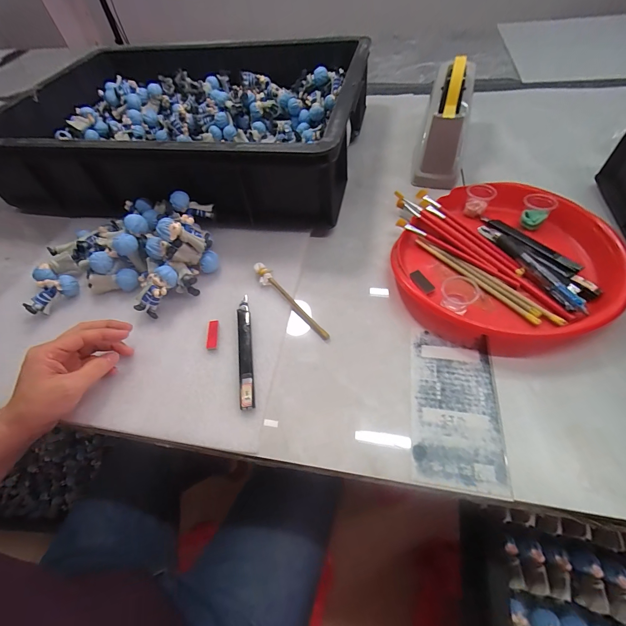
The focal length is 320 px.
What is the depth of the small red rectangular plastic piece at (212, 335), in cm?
36.7
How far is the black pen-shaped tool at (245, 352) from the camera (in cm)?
35.1
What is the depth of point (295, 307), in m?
0.376
